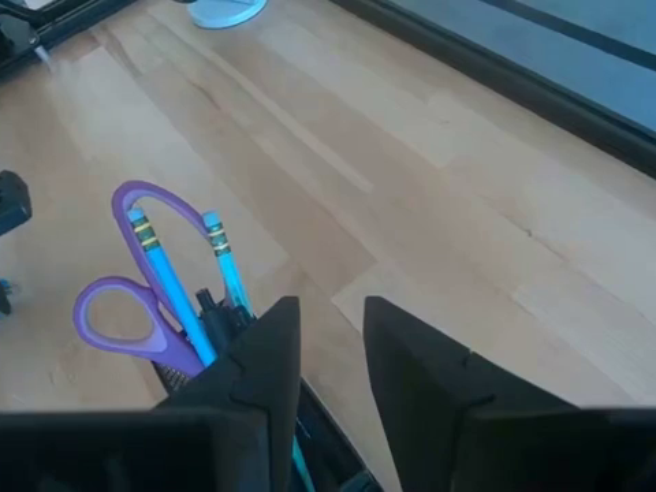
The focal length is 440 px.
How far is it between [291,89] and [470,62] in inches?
6.75

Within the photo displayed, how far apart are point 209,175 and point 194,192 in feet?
0.070

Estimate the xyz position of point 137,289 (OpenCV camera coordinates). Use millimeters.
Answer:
(-87, 20, 196)

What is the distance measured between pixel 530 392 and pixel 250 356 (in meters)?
0.042

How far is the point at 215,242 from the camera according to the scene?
202 millimetres

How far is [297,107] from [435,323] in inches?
9.86

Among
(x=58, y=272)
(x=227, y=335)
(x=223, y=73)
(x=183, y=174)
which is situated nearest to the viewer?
(x=227, y=335)

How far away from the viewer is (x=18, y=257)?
1.240ft

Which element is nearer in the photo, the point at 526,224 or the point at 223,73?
the point at 526,224

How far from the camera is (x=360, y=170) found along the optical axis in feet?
1.254

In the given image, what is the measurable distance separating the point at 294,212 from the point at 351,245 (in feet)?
0.191

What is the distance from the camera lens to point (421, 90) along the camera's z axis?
422 mm

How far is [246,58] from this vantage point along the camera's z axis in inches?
19.12

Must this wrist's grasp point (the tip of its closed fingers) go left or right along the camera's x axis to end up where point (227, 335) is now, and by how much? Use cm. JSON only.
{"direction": "left", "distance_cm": 5.1}

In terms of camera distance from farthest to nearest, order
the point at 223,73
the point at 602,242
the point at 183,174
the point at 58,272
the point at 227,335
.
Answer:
the point at 223,73 > the point at 183,174 > the point at 58,272 > the point at 602,242 > the point at 227,335

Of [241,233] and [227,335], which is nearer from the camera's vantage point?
[227,335]

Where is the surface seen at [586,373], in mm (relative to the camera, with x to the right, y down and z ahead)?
(155, 77, 276)

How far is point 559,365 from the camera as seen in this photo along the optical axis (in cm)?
28.0

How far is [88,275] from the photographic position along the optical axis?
35.9 cm

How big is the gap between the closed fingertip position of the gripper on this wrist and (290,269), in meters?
0.231

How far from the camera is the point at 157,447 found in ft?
0.111

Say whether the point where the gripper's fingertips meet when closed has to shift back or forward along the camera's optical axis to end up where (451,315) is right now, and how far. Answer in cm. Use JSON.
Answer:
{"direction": "forward", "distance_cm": 19.6}

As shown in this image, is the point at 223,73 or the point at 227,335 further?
the point at 223,73

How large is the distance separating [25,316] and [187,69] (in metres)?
0.310

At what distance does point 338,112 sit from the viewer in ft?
1.383

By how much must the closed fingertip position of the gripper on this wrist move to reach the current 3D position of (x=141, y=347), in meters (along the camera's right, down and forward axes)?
(-0.090, 0.029, 0.091)

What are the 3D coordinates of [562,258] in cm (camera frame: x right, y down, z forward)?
(16.1, 0.9, 31.7)
